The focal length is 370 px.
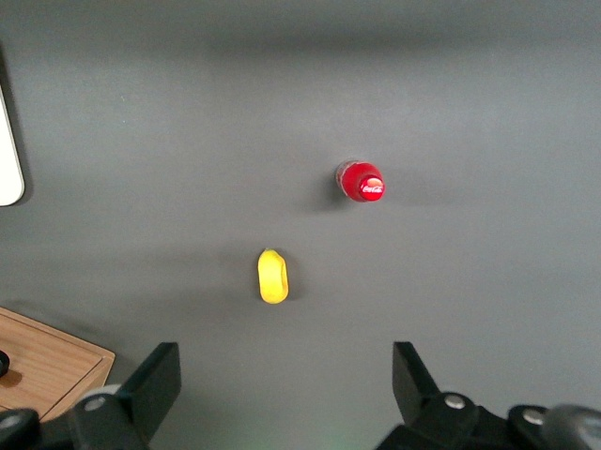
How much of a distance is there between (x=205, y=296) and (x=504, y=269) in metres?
0.493

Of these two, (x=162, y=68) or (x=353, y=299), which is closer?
(x=162, y=68)

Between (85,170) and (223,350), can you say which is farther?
(223,350)

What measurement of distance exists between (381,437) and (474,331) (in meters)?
0.281

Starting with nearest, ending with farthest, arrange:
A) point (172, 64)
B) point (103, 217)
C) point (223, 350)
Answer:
point (172, 64)
point (103, 217)
point (223, 350)

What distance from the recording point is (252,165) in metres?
0.561

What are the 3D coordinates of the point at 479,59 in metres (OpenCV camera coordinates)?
(0.249, -0.235, 0.540)

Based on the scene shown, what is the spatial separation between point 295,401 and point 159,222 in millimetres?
385

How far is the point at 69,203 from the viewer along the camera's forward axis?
56.7cm

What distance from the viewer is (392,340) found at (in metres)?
0.674

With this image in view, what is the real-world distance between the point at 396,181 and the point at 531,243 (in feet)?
0.810

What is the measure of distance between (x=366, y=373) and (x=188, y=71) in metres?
0.562

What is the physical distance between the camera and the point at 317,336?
0.630m

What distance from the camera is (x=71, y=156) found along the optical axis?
55.1 cm

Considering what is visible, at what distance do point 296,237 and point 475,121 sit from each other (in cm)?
32.2

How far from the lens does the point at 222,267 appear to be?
1.957ft

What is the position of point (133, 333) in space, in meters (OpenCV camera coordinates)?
(-0.284, 0.184, 0.618)

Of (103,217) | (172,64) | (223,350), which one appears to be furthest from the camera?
(223,350)

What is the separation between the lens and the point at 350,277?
0.608 meters

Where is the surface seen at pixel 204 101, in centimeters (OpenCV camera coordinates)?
(-14.7, -17.4, 53.9)

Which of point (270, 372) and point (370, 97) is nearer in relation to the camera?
point (370, 97)

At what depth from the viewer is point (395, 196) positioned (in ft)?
1.901

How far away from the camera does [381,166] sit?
23.16 inches
